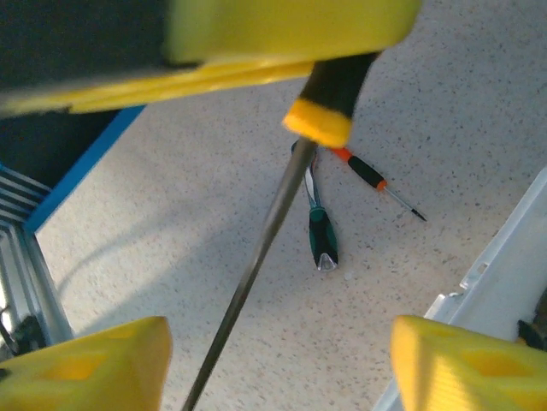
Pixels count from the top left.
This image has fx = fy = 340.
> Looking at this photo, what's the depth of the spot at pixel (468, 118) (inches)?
12.2 inches
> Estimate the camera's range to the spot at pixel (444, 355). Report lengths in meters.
0.067 meters
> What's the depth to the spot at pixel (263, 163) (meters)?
0.399 meters
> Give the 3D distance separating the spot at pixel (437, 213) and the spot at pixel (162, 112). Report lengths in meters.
0.436 meters
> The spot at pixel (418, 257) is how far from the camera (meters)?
0.282 meters
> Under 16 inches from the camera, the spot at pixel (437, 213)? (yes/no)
Yes
